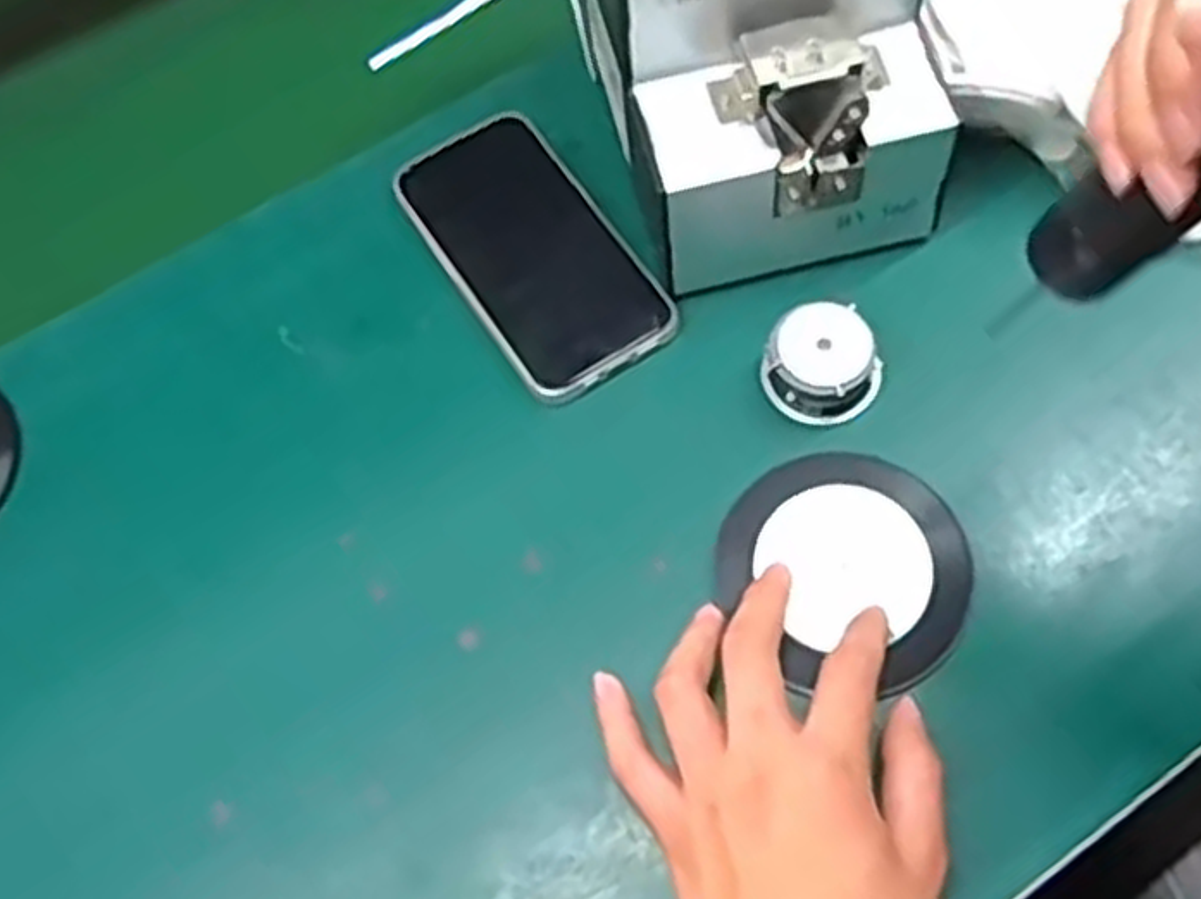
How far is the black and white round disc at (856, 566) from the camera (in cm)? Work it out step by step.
Edge pixels: (713, 574), (972, 574)
Real span ≈ 10.3 cm
Span in pixels = 972 − 713 = 259 px
Focal length ≈ 1170 px
Depth = focal length × real span ÷ span in pixels = 1170 × 10.3 ÷ 259 = 46.5 cm
